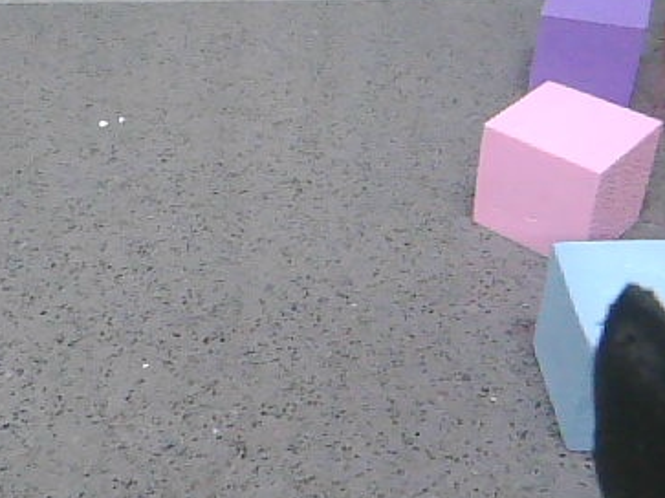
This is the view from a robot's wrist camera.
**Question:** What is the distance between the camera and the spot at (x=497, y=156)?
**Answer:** 0.438 m

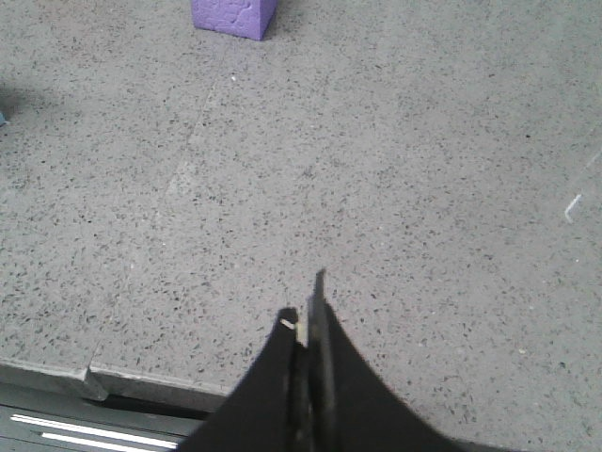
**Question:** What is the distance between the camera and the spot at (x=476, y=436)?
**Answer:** 0.217 m

